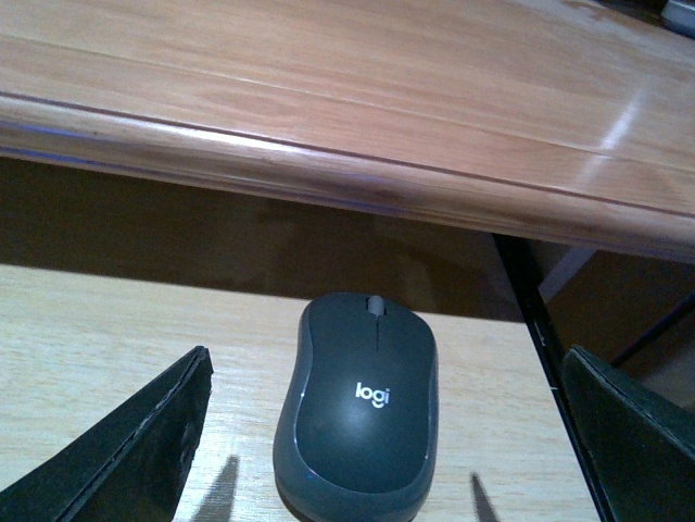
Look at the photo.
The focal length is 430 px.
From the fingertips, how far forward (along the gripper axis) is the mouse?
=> 14 millimetres
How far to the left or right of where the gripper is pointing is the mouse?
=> 5 millimetres to the left
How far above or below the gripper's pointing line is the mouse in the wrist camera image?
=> 43 millimetres down
